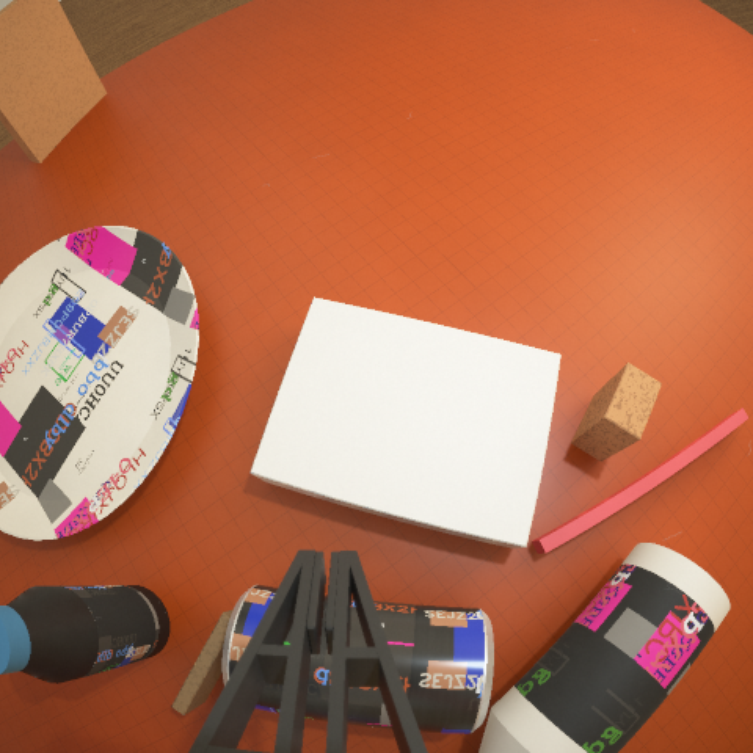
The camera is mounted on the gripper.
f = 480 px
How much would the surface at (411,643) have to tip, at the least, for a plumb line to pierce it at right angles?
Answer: 32 degrees
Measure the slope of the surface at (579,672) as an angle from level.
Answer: 47 degrees
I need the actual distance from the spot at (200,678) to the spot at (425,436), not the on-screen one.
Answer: 18.0 centimeters
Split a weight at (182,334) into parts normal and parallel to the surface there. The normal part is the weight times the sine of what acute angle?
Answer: 57 degrees
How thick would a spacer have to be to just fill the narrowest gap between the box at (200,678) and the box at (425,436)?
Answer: 7.7 centimeters
